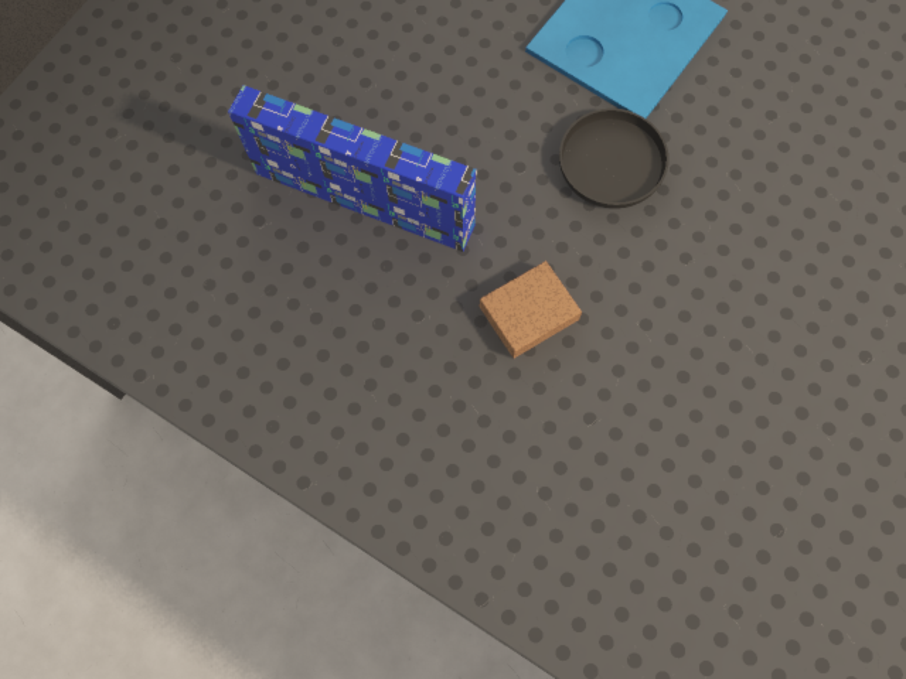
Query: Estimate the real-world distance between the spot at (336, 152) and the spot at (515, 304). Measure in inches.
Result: 8.6
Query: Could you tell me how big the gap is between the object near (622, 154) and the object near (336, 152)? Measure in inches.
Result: 4.1
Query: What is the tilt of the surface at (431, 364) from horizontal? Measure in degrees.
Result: 0
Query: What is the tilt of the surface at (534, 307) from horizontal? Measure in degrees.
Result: 0
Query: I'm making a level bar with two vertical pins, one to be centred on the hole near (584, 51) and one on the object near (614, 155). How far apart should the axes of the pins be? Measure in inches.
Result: 5.3
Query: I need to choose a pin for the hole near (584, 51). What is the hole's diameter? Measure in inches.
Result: 1.6
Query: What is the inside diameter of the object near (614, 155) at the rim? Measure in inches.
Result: 4.2
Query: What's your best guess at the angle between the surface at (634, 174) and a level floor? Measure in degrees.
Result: 0
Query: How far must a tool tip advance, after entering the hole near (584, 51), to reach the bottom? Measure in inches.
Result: 0.2
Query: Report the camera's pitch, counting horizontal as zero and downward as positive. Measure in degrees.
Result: 72
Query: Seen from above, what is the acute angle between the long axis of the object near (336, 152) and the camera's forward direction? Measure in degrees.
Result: 65
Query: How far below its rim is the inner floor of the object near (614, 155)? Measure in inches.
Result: 0.5
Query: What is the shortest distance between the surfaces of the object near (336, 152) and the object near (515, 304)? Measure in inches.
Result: 2.3
